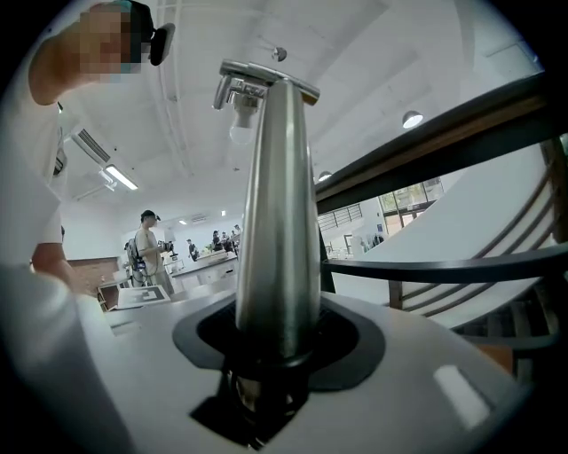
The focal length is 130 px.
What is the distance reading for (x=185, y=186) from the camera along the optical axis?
377.7 centimetres

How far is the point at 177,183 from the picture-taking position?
11.801ft

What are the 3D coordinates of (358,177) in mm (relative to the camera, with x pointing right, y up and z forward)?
(137, 85, 214)

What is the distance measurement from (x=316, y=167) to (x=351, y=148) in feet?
5.16

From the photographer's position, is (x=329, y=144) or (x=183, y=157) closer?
(x=183, y=157)

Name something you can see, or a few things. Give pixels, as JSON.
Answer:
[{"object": "tapered metal stem", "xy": [277, 205]}, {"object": "counter", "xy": [206, 267]}]

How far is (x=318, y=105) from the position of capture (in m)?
2.59

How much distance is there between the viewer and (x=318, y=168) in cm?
529.5

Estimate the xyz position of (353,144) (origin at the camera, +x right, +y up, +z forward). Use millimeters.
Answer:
(2552, 2912, 4070)

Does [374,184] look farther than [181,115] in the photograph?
No

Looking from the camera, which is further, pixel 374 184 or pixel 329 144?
pixel 329 144

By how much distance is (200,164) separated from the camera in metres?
3.38

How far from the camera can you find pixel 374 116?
2.76m

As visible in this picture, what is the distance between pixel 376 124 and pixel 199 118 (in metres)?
4.76

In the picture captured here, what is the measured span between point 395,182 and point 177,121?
326.6cm

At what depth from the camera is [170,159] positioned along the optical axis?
2.62m

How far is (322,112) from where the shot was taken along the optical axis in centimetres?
281.7
